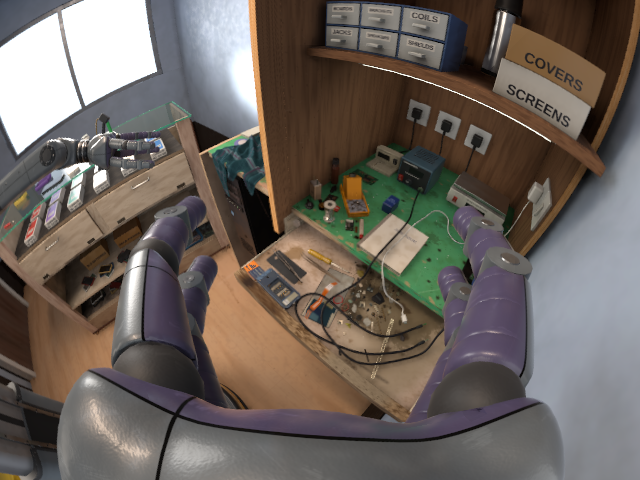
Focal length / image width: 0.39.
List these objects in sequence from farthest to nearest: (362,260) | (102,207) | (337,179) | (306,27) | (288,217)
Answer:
(102,207) → (337,179) → (288,217) → (362,260) → (306,27)

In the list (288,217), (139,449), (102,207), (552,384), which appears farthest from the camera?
(102,207)

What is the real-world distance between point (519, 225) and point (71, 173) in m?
1.751

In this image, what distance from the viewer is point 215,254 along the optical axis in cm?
170.0

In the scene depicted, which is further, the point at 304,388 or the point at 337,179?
the point at 304,388

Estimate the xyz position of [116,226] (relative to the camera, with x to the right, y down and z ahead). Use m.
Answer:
(-1.085, -0.072, 1.015)

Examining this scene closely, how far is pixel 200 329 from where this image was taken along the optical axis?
0.374 ft

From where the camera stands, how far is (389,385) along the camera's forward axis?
0.443 meters

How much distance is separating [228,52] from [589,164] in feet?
6.227

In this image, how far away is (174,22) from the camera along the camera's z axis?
142.0 centimetres

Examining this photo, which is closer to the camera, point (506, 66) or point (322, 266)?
point (506, 66)

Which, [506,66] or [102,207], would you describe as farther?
[102,207]

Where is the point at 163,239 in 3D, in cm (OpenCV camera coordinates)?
(-6.5, 0.0, 9.0)

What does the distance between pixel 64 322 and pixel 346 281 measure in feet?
7.597

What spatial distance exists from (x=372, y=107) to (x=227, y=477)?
835 mm

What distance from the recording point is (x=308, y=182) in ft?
2.225

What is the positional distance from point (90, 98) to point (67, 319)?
6.406 feet

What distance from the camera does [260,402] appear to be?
1083 mm

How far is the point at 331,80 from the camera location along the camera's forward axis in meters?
0.509

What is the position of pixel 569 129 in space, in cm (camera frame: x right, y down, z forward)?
(35.2, -15.6, 19.7)

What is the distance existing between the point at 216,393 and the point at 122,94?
2699mm

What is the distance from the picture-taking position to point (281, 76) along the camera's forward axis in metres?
0.408

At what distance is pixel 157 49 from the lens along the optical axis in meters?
1.509
